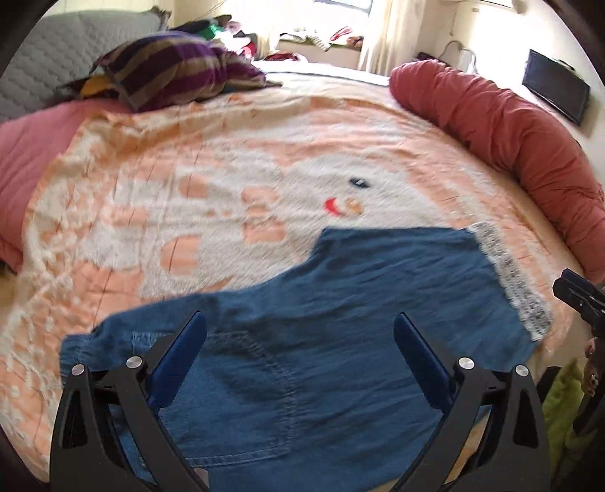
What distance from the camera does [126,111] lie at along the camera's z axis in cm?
35.3

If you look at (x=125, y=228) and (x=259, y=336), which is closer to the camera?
(x=259, y=336)

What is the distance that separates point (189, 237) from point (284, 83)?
0.825 metres

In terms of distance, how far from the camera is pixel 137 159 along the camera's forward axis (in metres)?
0.333

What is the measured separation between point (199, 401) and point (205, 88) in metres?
0.700

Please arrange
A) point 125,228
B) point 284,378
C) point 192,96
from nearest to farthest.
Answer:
point 284,378
point 125,228
point 192,96

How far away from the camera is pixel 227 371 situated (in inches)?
5.79

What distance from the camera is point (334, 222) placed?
275 mm

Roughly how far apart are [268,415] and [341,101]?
0.719m

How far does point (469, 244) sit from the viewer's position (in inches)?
10.12

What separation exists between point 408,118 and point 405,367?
2.456 ft

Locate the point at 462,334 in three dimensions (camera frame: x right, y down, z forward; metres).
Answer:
(0.159, 0.083, 0.177)

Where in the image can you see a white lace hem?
(510,280)

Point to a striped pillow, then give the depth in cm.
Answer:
(178, 68), 39.4 cm

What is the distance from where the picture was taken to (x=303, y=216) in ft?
0.915

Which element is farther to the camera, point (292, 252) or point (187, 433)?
point (292, 252)

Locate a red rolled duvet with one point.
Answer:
[510,129]

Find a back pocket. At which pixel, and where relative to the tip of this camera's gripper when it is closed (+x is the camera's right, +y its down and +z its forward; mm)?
[242, 394], offset (-41, 67, 7)

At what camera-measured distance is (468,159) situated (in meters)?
0.515

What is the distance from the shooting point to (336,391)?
0.481 ft

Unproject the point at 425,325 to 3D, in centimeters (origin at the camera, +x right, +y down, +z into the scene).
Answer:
(11.4, 6.9, 18.2)
